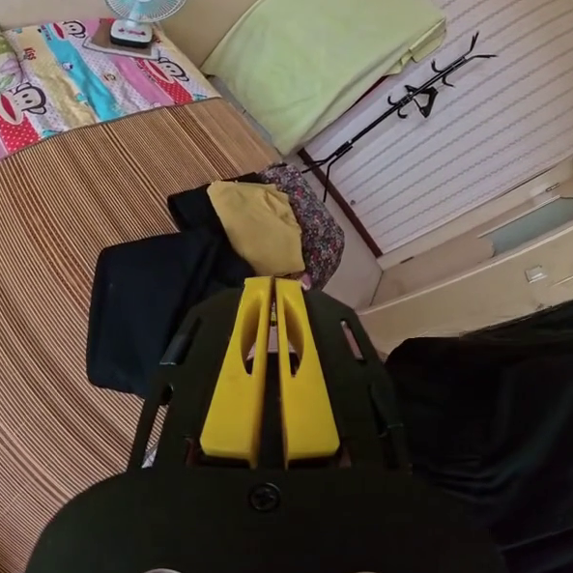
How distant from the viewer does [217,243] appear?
809 millimetres

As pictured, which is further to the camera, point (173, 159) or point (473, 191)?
point (473, 191)

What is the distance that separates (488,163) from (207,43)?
2.446 metres

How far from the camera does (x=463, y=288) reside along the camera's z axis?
1531mm

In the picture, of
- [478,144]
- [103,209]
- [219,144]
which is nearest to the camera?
[103,209]

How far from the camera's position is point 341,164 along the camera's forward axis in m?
2.498

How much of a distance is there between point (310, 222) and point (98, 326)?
87.6 centimetres

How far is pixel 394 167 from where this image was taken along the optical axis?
89.93 inches

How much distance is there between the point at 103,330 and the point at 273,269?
543mm

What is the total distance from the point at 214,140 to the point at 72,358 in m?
0.945

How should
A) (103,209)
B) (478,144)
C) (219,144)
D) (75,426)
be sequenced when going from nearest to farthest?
1. (75,426)
2. (103,209)
3. (219,144)
4. (478,144)

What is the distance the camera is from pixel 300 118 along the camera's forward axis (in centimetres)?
191.0

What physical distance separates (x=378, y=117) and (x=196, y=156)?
190.4 centimetres

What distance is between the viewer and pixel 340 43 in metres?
1.508

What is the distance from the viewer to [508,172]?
1.764 metres

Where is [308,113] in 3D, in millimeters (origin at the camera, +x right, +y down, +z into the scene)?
(183, -1347, 1878)

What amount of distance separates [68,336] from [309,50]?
227.4 centimetres

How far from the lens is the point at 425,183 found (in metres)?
2.231

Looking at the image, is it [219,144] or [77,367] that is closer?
[77,367]

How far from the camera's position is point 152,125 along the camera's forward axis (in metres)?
0.825

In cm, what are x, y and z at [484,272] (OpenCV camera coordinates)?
(120.6, -8.0, 140.9)

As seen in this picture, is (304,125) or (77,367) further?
(304,125)

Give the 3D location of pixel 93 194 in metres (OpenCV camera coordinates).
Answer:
(-0.543, -0.260, 0.626)
